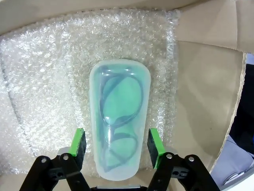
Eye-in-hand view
For this image, determine the depth of pixel column 46, row 93. Measure in millimeters. Digits only. Answer: 156
Say the depth of pixel column 141, row 95. Measure in millimeters. Digits only. Answer: 150
What is the distance between the camera and pixel column 92, row 109 in millimeters? Digits only. Answer: 150
pixel column 192, row 41 further than 72 millimeters from cam
(yes/no) Answer: yes
